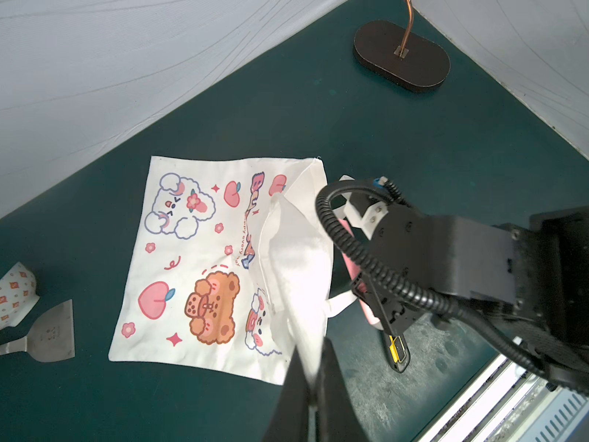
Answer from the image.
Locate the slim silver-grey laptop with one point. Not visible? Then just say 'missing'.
missing
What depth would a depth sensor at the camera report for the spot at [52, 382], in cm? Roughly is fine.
roughly 45 centimeters
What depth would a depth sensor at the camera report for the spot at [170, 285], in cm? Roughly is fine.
roughly 46 centimeters
